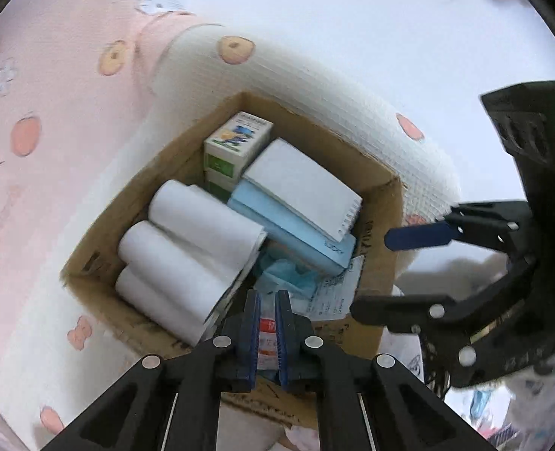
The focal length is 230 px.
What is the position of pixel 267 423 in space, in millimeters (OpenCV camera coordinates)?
(-13, 299, 255)

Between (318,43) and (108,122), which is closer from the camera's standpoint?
(318,43)

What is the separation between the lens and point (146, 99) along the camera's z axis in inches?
12.44

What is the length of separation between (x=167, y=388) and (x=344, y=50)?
0.402 meters

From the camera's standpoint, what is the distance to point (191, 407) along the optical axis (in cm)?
4.4

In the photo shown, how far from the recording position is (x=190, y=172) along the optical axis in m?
0.267

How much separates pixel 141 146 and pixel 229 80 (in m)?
0.262

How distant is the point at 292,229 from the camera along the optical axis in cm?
25.9

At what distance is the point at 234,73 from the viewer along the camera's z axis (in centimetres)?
26.4

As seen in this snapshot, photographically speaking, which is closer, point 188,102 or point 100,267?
point 100,267

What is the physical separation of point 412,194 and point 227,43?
34.2 cm

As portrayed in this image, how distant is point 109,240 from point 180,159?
0.393 ft

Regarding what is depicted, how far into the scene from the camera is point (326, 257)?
0.864 feet

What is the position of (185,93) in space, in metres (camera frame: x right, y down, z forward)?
(-0.138, -0.204, 0.292)

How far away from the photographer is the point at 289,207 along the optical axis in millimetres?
264

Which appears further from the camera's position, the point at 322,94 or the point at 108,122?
the point at 108,122

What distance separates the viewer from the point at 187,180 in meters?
0.267
